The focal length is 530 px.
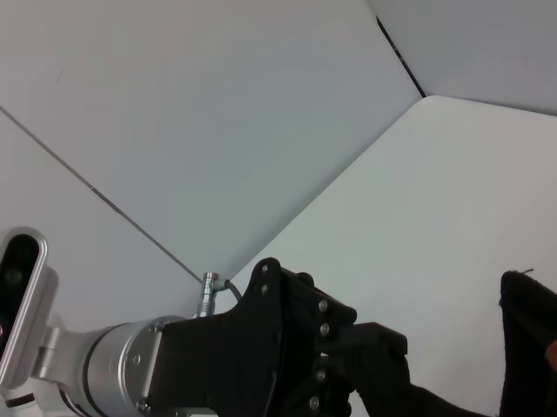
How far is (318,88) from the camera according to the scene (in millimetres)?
684

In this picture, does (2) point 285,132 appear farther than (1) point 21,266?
Yes

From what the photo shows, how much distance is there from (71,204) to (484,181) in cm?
45.2

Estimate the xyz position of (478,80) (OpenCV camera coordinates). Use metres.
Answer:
(0.227, -0.152, 0.621)

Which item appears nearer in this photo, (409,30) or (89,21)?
(89,21)

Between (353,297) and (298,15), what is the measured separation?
34.8 cm

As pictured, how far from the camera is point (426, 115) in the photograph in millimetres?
689

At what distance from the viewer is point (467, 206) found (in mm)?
524

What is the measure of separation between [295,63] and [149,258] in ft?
1.004

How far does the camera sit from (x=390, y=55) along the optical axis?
2.327 feet

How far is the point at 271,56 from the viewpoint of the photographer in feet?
2.121

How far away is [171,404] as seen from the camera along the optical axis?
22.3 centimetres

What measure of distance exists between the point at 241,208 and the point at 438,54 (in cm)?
31.2

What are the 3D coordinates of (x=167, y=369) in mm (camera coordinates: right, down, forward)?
(-52, 71, 234)

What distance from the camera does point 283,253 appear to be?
670 mm

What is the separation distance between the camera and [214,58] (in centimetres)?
62.1

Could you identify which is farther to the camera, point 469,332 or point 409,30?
point 409,30
